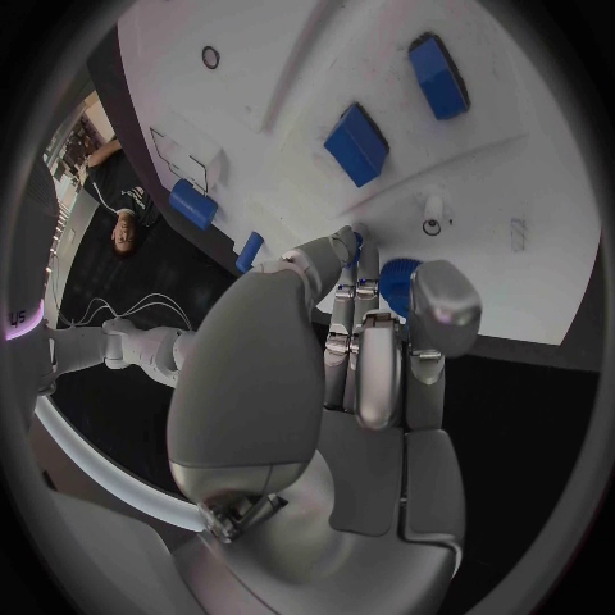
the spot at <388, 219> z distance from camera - 9.8 cm
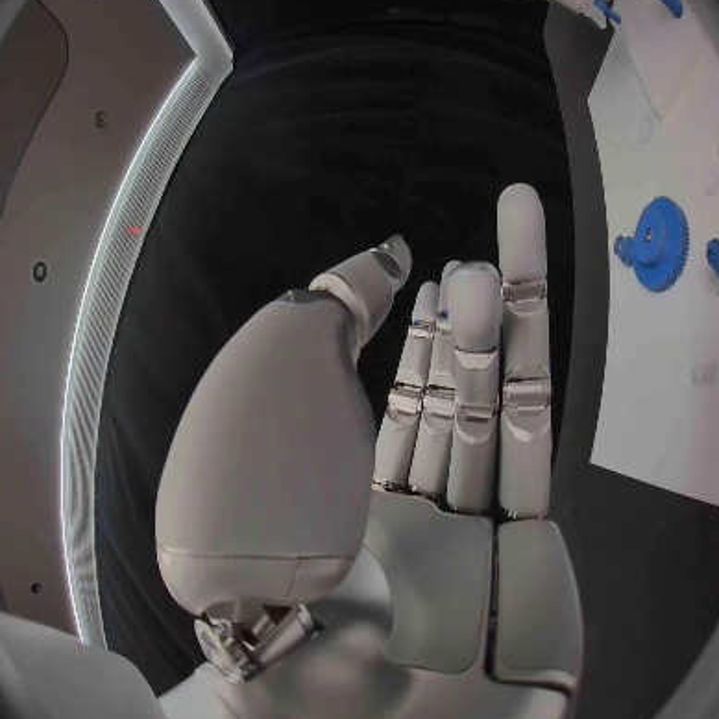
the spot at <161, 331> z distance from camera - 75.3 cm
